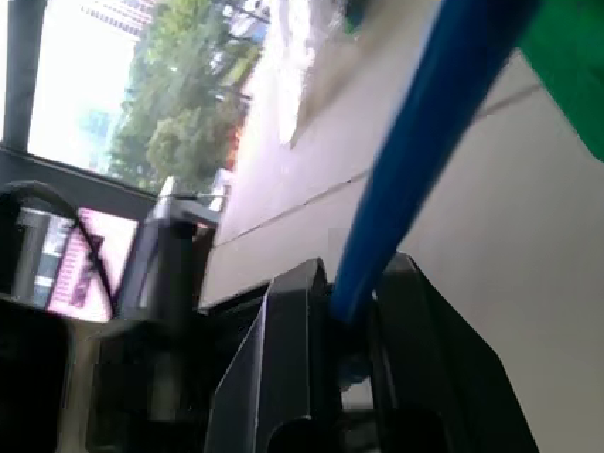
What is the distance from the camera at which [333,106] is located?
49.2cm

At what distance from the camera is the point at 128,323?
0.553ft

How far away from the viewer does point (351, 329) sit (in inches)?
3.12

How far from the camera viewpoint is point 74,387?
0.518 ft

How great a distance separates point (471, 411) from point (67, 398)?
0.426 ft

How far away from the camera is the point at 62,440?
0.15 metres

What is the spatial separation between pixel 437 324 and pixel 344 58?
18.24 inches

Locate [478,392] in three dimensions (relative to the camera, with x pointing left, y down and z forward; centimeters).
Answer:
(-2.1, 2.0, 6.5)

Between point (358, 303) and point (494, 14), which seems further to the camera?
point (358, 303)

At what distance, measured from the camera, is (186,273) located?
0.593 ft

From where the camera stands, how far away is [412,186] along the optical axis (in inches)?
2.43

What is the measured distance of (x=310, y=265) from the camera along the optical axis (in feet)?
0.32

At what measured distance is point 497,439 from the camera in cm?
6.1

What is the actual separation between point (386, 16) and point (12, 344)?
392mm

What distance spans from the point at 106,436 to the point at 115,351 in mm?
24

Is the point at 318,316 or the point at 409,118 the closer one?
the point at 409,118

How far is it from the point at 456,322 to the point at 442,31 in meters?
0.04

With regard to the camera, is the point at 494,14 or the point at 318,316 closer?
the point at 494,14

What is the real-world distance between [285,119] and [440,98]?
1.645ft

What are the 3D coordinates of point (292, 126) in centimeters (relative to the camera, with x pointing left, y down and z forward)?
(0.9, -9.3, 53.0)

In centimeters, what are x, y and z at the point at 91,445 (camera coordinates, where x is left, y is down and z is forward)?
(6.1, 6.3, 15.8)
